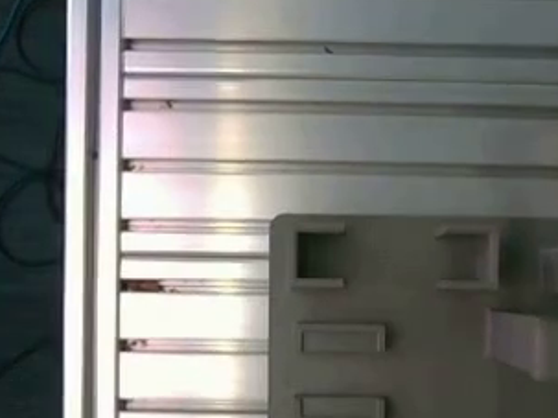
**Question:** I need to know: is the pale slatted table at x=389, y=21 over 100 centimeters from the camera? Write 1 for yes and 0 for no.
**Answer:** 0

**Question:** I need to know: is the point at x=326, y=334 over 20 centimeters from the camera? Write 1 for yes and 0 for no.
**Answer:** 1

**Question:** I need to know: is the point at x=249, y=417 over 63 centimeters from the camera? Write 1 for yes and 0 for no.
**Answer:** 0

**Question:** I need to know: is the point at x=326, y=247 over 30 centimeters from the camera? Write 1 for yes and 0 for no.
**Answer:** 1

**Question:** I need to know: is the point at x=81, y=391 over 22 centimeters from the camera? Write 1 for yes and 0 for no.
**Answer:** 1

